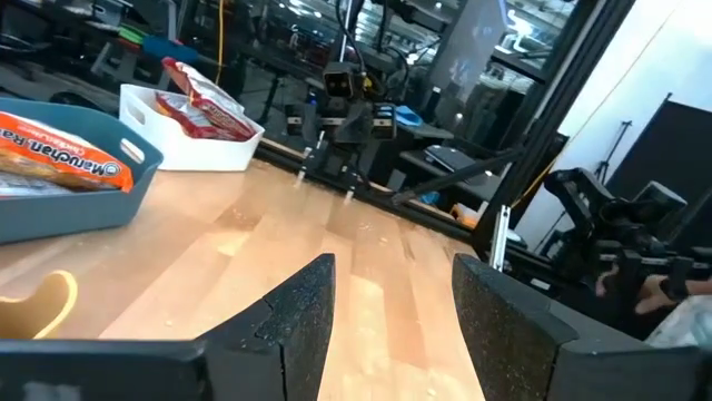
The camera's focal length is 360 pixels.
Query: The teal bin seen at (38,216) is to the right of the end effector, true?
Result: No.
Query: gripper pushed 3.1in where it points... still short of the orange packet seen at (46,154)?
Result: Yes.
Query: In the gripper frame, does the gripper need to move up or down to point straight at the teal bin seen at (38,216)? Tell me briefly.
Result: Move down.
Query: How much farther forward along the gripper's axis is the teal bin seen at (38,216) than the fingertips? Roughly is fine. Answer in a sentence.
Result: The teal bin seen at (38,216) lies ahead of the gripper tips, along the gripper axis, by 18cm.
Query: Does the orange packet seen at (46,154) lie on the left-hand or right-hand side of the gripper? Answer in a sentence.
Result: Measured against the claw, the orange packet seen at (46,154) lies left.
